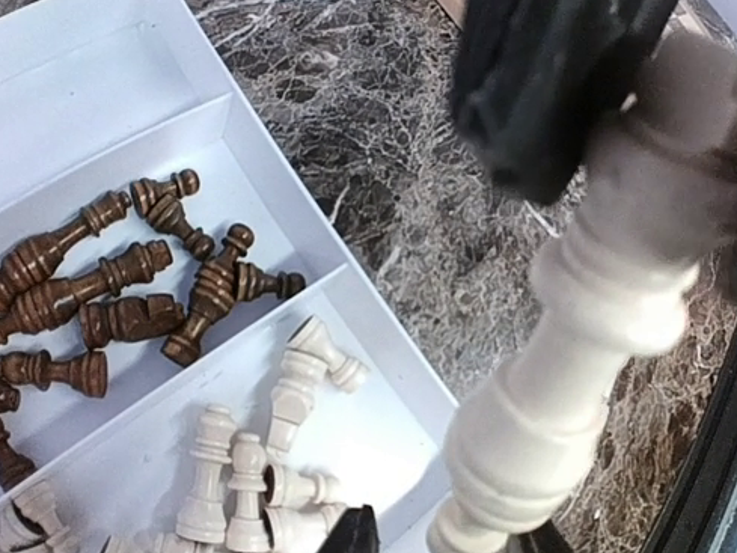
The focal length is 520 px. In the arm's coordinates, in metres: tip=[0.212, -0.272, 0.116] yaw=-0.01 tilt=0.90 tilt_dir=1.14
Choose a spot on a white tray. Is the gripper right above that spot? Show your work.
White tray: pixel (97, 88)
Where the gripper would land: (323, 492)
Gap right in the picture ≈ -0.115 m
Gap up in the picture ≈ 0.155 m
Picture right, in the arm's axes = (cos(yaw), sin(yaw)) = (cos(-0.01), sin(-0.01)) = (1.000, -0.010)
Picture up, in the arm's axes = (-sin(yaw), cos(yaw)) = (0.010, 1.000)
Move = gap right × picture right + gap up × picture up = -0.115 × (1.000, -0.010) + 0.155 × (0.010, 1.000) = (-0.113, 0.156) m
Goal = tip + move = (0.212, -0.272) + (-0.113, 0.156) = (0.099, -0.116) m
Distance to move = √((-0.113)² + 0.156²) = 0.193 m
Lined up (within 0.02 m)? 0.193 ≥ 0.02, so no
